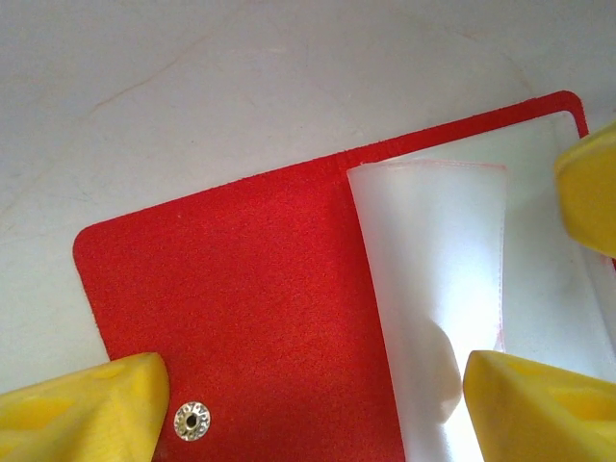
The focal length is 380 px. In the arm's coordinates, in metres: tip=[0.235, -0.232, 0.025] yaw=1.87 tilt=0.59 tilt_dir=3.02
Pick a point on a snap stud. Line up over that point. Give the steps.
Snap stud: at (192, 419)
Where the gripper would land: (306, 362)
Gap right in the picture ≈ -0.029 m
Gap up in the picture ≈ -0.013 m
Picture right, in the arm's axes = (cos(yaw), sin(yaw)) = (cos(1.87), sin(1.87)) = (-0.295, 0.956)
Picture up, in the arm's axes = (-sin(yaw), cos(yaw)) = (-0.956, -0.295)
Move = gap right × picture right + gap up × picture up = -0.029 × (-0.295, 0.956) + (-0.013) × (-0.956, -0.295) = (0.021, -0.024) m
New position = tip + move = (0.235, -0.232) + (0.021, -0.024) = (0.256, -0.256) m
Length of the move = √(0.021² + (-0.024)²) = 0.032 m
Lined up before the move (within 0.02 m)? 0.032 ≥ 0.02, so no
